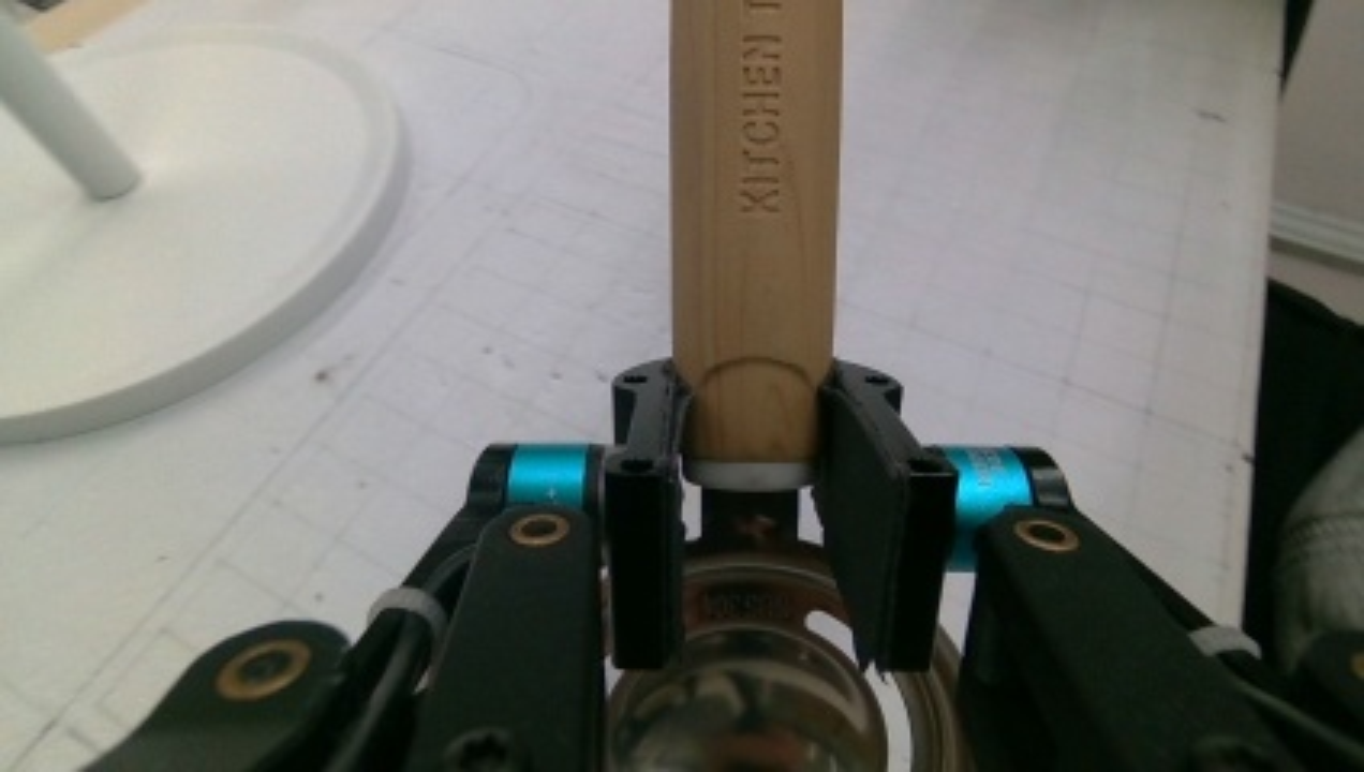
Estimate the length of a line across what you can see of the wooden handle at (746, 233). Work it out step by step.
True size ≈ 2.3 cm
Edge pixels: (673, 233), (834, 233)
Apparent size = 834 - 673 = 161 px
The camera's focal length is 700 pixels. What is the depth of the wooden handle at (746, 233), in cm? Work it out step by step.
Depth = focal length * true size / apparent size = 700 * 2.3 / 161 = 10.0 cm
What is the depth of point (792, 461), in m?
0.106
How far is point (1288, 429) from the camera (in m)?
0.290
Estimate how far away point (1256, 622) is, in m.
0.235
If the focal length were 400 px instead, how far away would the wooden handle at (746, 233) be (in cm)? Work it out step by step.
Depth = focal length * true size / apparent size = 400 * 2.3 / 161 = 5.7 cm
